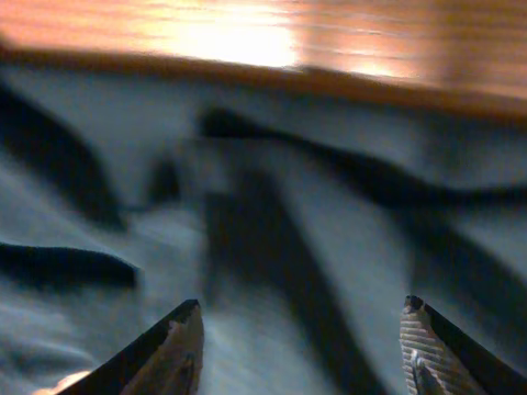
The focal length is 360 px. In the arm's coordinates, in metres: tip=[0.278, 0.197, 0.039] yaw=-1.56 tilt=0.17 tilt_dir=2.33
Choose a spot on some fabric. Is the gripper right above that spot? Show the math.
Fabric: at (292, 209)
Where the gripper would land: (313, 236)
Gap right in the image ≈ -0.008 m
Gap up in the image ≈ 0.010 m
Image right, in the arm's axes = (cos(yaw), sin(yaw)) = (cos(-1.56), sin(-1.56)) = (0.011, -1.000)
Image up, in the arm's axes = (-sin(yaw), cos(yaw)) = (1.000, 0.011)
Move = gap right · image right + gap up · image up = -0.008 · (0.011, -1.000) + 0.010 · (1.000, 0.011) = (0.010, 0.008) m
Target = tip + move = (0.278, 0.197) + (0.010, 0.008) = (0.288, 0.205) m
Distance to move = √(0.010² + 0.008²) = 0.013 m
Lined up (within 0.02 m)? 0.013 < 0.02, so yes
